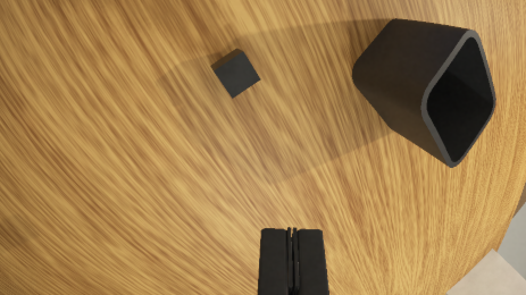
What is the projected distance from the fingertips to the block at x=235, y=72 along the approach direction (millimetres)? No need to be exact. about 90 millimeters
Tell me how much farther the gripper must advance to line up with the bin at x=411, y=76. (in millimetres) No need to be exact. about 86 millimeters
Is the point at x=53, y=222 at a distance of less than 100 millimeters from the tips of the gripper fingers? nope
what depth is the point at x=282, y=91 at
(in millimetres) No need to be exact. about 206 millimeters
In this picture, the bin at x=411, y=76 is left of the gripper or right? right
Which side of the fingers is the block at x=235, y=72 on, and how far over (millimetres)? No need to be exact. left by 34 millimeters
